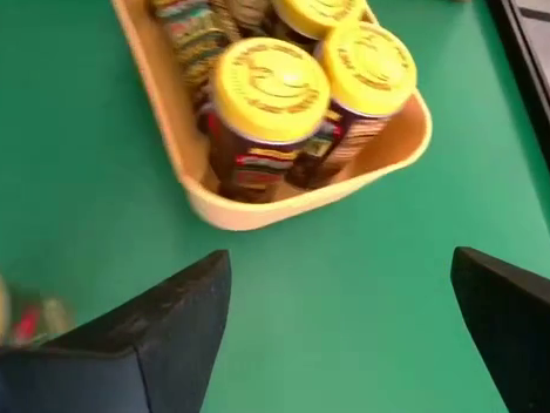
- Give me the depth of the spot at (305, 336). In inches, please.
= 9.3
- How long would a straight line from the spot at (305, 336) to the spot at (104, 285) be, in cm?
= 12.2
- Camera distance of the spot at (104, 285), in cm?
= 22.3
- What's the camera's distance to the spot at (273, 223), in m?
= 0.254
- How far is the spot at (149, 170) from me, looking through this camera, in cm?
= 25.3
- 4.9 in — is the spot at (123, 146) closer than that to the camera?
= no
